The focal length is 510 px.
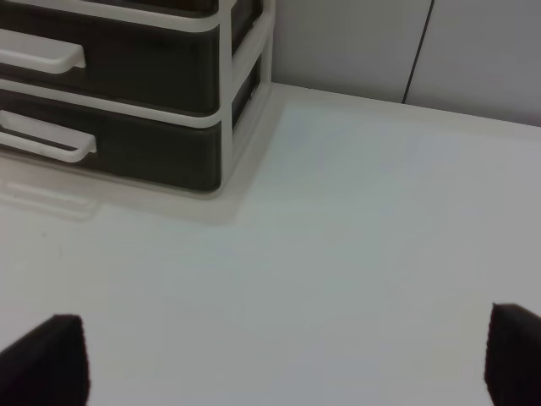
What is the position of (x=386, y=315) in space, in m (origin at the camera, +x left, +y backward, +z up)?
(-0.097, -0.437, -0.094)

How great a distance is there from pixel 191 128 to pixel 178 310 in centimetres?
16.0

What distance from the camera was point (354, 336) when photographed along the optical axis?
1.381 feet

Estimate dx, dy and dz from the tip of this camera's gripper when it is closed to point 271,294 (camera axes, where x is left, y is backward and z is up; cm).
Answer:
(0.3, -32.2, -4.8)

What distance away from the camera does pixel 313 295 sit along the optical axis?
0.445 metres

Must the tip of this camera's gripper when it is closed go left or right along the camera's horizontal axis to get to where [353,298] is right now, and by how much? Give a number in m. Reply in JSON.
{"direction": "right", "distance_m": 0.068}

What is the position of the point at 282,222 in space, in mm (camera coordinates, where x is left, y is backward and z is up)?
(-10, -501, -18)

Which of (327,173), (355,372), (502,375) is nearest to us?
(502,375)

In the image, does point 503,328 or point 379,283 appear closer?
point 503,328

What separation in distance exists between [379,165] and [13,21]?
37.7 cm

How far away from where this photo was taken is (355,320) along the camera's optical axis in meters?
0.432

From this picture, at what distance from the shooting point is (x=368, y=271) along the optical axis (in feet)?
1.535

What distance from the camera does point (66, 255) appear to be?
0.455 meters

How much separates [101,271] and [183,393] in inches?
5.25

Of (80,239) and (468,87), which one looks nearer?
(80,239)

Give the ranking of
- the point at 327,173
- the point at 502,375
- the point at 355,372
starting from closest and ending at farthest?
the point at 502,375
the point at 355,372
the point at 327,173

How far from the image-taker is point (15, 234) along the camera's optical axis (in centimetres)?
46.6

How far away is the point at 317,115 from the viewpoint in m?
0.627

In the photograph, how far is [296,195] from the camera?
52.8cm

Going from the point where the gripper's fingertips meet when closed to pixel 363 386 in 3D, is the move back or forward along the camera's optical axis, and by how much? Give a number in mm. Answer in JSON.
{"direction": "forward", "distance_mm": 273}

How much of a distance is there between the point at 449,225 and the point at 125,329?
32.0 centimetres

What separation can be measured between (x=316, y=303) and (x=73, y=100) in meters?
0.279

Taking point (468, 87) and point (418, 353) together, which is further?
point (468, 87)

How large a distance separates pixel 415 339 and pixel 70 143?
351 mm

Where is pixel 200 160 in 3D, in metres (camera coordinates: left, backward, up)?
(0.068, -0.486, 0.041)

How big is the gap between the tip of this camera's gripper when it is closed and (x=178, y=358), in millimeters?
300

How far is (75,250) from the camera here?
458 millimetres
